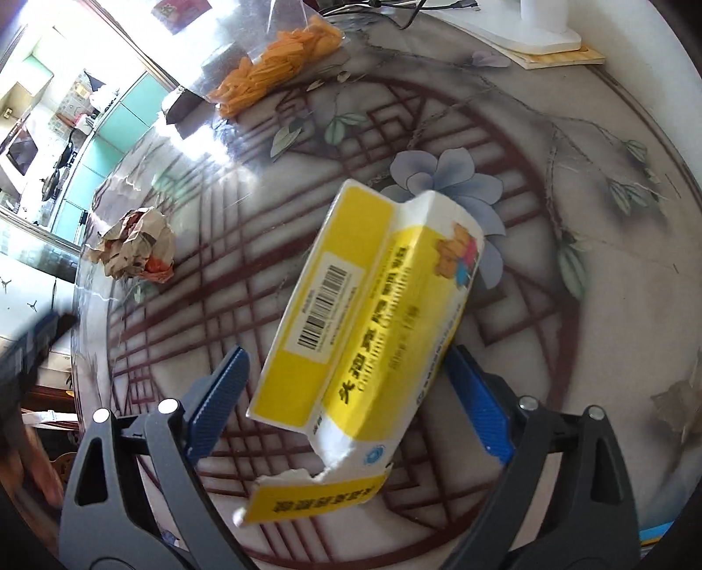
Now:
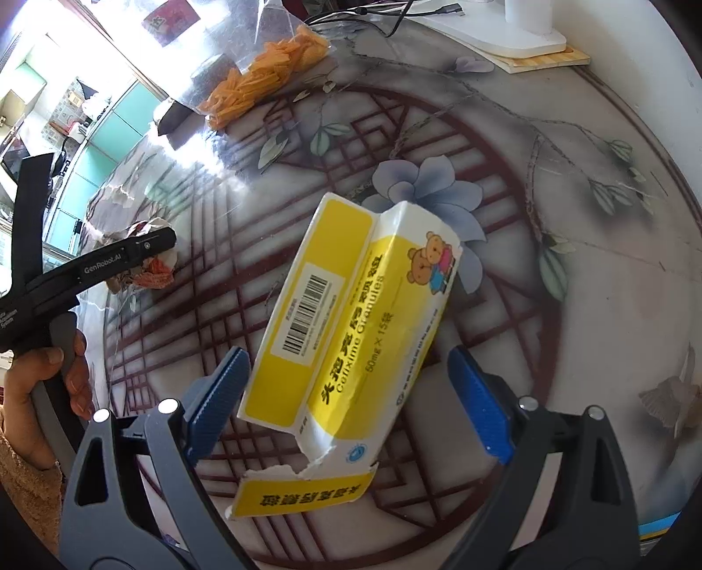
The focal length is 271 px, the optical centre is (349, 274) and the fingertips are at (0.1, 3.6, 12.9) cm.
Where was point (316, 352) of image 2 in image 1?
[334, 347]
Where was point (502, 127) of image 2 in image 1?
[520, 122]
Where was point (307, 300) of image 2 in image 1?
[325, 292]
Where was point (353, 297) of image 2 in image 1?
[375, 290]
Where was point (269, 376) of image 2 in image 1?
[282, 373]
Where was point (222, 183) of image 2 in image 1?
[232, 172]
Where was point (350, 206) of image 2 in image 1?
[371, 194]
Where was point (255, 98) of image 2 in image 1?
[267, 87]
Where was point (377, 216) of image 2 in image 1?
[399, 205]
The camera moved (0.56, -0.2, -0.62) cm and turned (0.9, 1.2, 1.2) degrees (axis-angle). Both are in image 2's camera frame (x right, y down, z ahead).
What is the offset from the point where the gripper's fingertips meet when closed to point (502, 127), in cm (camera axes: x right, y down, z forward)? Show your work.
In image 1: (520, 122)
Lens distortion: too large to triangulate
Depth: about 14.9 cm
Right of the camera: about 10.9 cm
Down from the camera: about -10.5 cm
Offset = (right, down, depth) - fingertips = (10.9, -10.5, 14.9) - (0.1, 3.6, 12.9) = (10.8, -14.1, 2.0) cm
Between the fingers? no
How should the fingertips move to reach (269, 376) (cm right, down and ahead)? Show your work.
In image 1: (282, 373)
Lens distortion: small
Without the rotation = (282, 373) rotated by (-0.9, -1.2, -1.2) degrees = (278, 380)
Shift in x = 278 - 269 = 9 px, too small to triangulate
Depth: about 10.9 cm
Right of the camera: about -3.5 cm
Down from the camera: about 4.5 cm
Offset = (right, down, depth) - fingertips = (-3.5, 4.5, 10.9) - (0.1, 3.6, 12.9) = (-3.6, 0.9, -2.0) cm
Between the fingers? maybe
